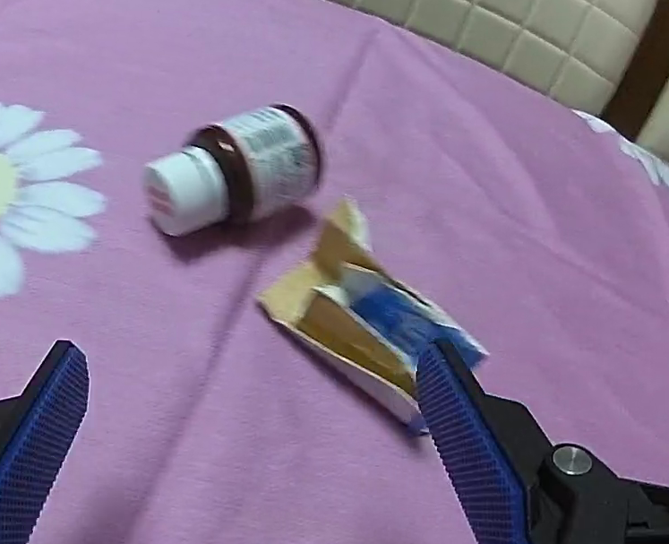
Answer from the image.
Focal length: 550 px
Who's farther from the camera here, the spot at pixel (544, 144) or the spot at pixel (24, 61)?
spot at pixel (544, 144)
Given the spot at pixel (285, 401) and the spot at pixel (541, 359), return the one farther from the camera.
spot at pixel (541, 359)
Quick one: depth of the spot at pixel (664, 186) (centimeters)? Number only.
42.2
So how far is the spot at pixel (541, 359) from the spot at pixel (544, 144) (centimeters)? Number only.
20.4
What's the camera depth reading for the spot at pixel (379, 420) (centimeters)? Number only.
19.7
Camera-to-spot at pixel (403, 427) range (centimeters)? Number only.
19.9
